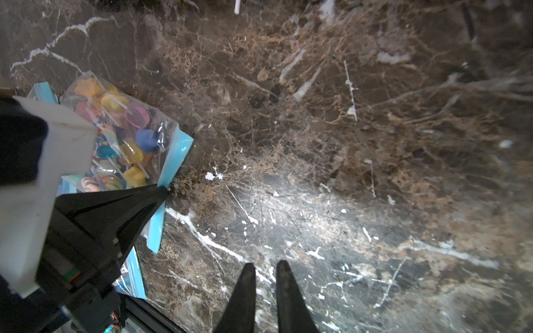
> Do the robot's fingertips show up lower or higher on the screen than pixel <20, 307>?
The robot's fingertips are higher in the photo.
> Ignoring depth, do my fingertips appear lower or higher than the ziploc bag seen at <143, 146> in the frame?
The fingertips are lower in the frame.
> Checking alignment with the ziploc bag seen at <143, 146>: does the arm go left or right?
Left, no doubt.
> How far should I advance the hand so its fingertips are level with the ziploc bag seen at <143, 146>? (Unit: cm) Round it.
About 12 cm along the axis.
